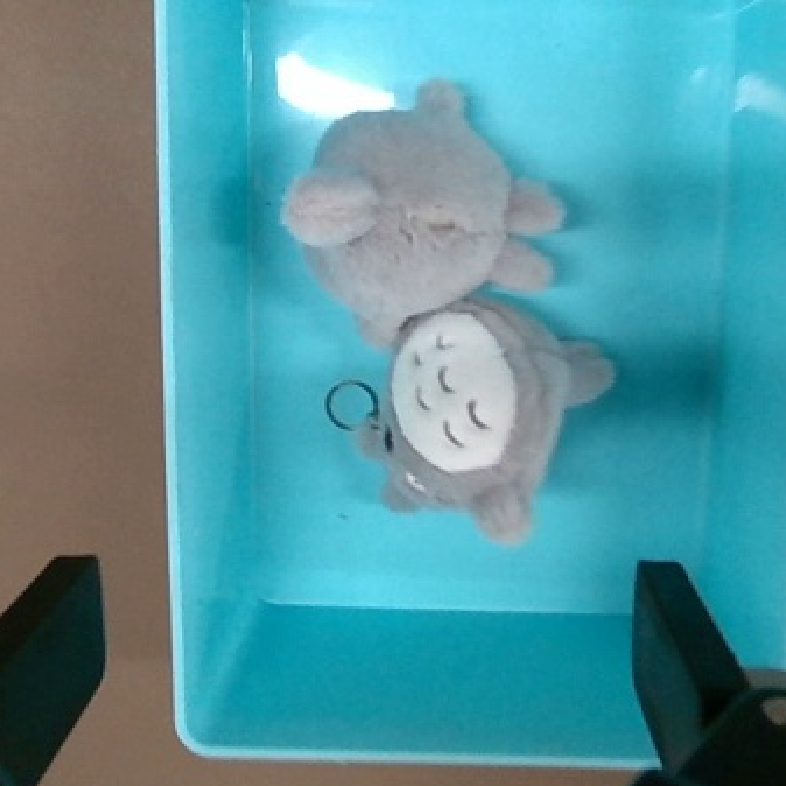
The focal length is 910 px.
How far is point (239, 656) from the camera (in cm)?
41.1
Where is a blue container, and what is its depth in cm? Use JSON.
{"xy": [654, 64], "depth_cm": 41.0}
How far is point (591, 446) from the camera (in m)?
0.439
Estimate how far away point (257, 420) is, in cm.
43.8
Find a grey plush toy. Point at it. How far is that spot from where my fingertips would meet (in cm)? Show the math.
Where the fingertips would meet: at (368, 613), depth ≈ 16.4 cm
Grey plush toy: at (481, 383), depth ≈ 36.3 cm
Forward = object depth - fingertip depth = 36.3 - 16.4 = 19.9 cm
Right of the fingertips ≈ 3.3 cm
Down from the fingertips ≈ -1.7 cm
Distance = √(forward² + right² + down²) = √(19.9² + 3.3² + (-1.7)²) = 20.2 cm
